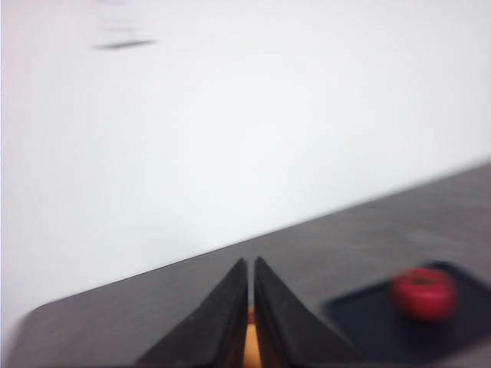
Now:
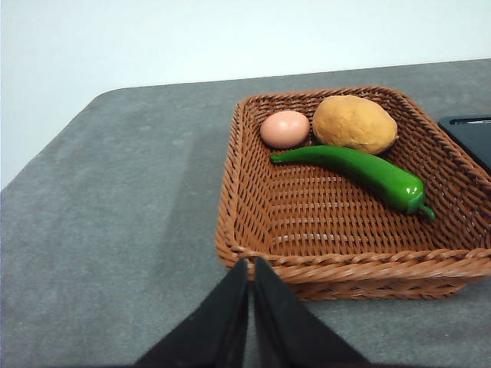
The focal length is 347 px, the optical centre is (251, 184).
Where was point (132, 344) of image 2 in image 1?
out of view
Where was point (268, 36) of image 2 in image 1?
[156, 236]
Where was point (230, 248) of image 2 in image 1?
out of view
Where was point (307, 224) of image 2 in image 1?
out of view
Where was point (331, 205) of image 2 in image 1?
out of view
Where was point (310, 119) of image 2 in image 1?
hidden
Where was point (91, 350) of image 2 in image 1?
out of view
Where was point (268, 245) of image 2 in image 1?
out of view
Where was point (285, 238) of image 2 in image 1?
out of view
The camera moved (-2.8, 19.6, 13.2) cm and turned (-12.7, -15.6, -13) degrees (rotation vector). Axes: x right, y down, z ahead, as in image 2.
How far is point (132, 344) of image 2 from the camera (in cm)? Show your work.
In image 1: out of view, so can't triangulate
Estimated depth ≈ 22.8 cm
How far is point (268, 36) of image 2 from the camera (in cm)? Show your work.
In image 1: (156, 236)
Lens distortion: small
Without the rotation = (156, 236) rotated by (12.7, 15.6, 13) degrees = (252, 147)
Disparity in y = 147 − 36 = 111 px
Pixels from centre = 147 − 184 = -37 px
Depth = (focal length × move down − pixels from centre × move ahead) ÷ disparity = (347 × 19.6 − (-37) × 13.2) ÷ 111 = (6801.2 − (-488.4)) ÷ 111 = 7289.6 ÷ 111 = 65.7 cm
